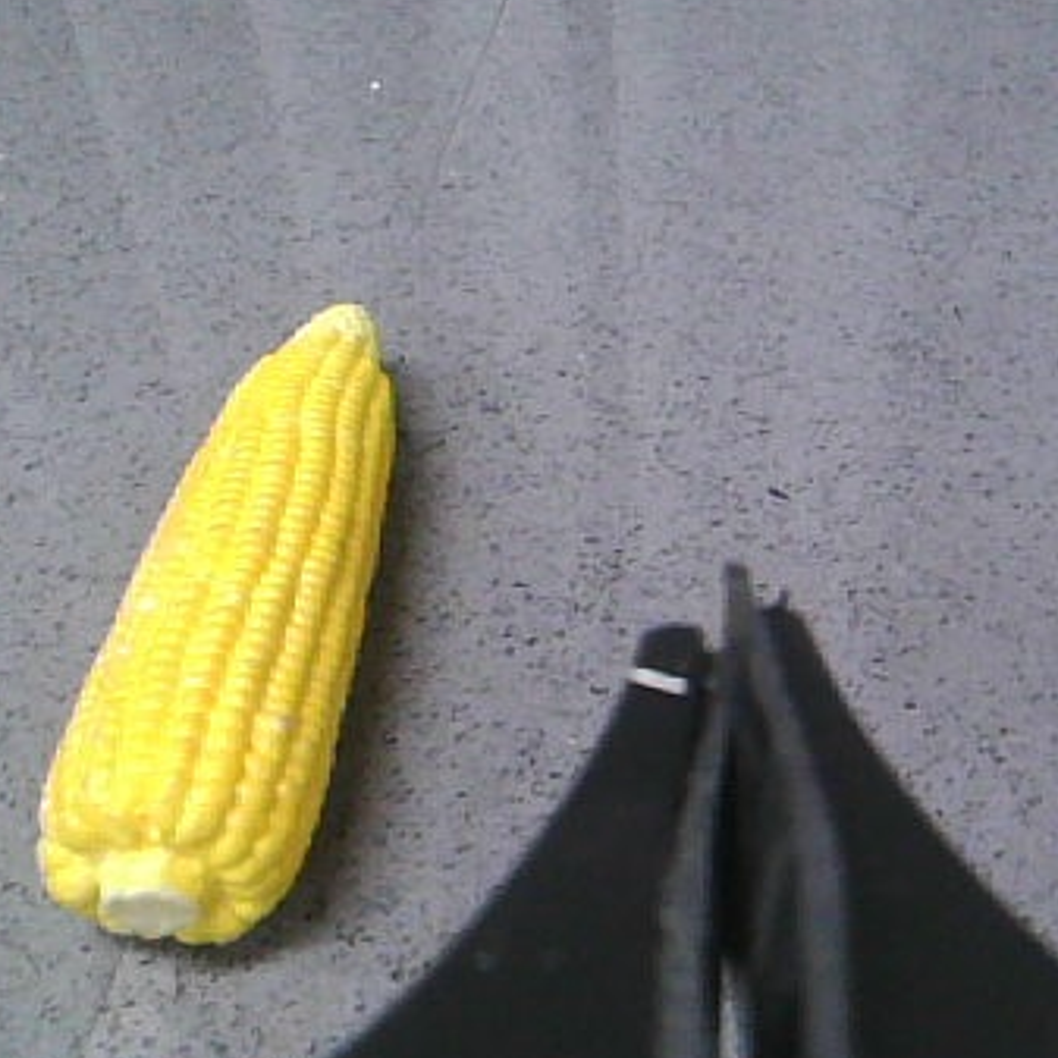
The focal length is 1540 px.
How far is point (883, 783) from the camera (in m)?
0.088
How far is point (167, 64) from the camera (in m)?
0.602
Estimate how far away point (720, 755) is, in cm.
9.1
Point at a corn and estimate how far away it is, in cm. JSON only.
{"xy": [186, 783], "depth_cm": 27.9}
